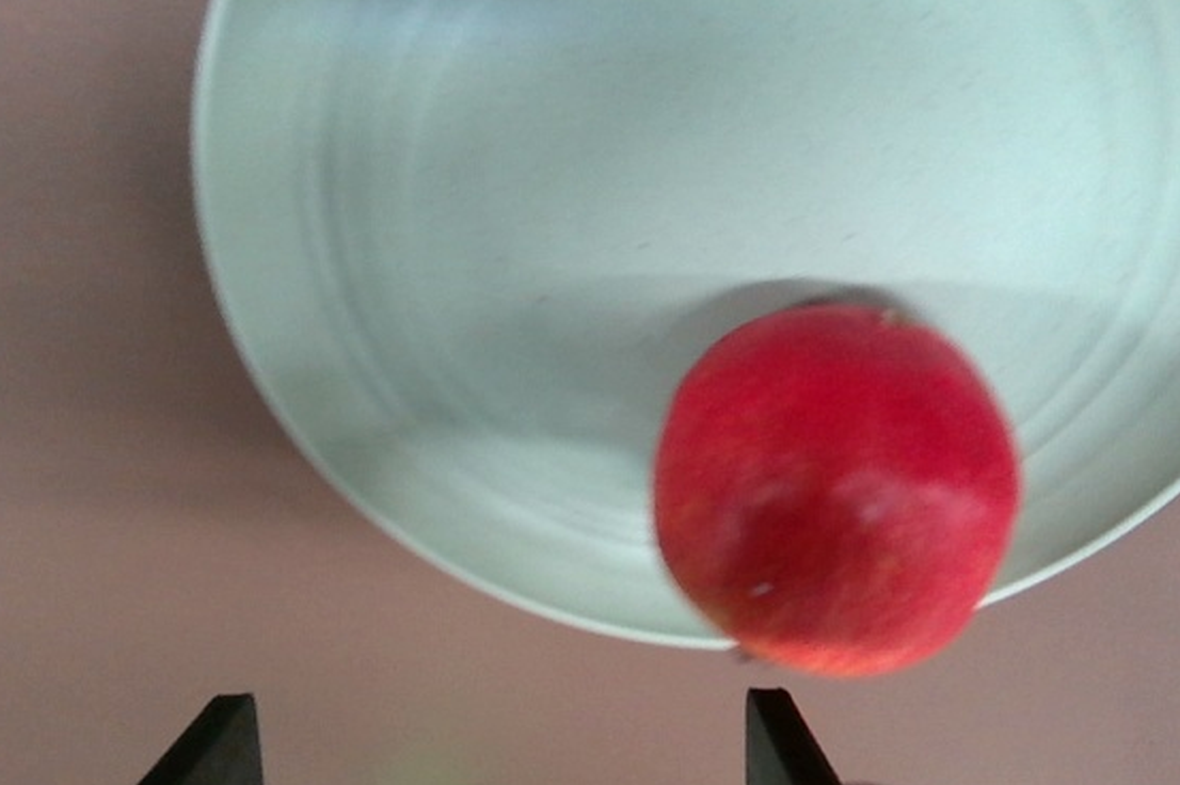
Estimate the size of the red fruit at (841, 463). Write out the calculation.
Real size ≈ 8.3 cm
Opposite edges: (785, 664), (886, 309)
Size in pixels = √((886 - 785)² + (664 - 309)²) = 369 px
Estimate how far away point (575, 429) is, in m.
0.23
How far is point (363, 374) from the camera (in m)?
0.22
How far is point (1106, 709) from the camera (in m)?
0.27
